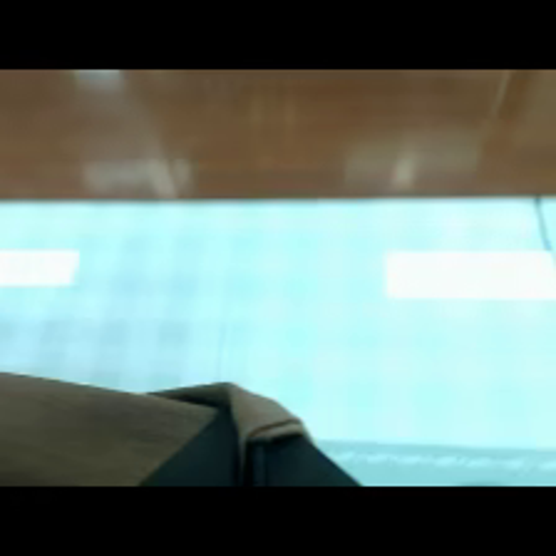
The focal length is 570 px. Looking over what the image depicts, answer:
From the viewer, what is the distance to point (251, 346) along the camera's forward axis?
0.70 m
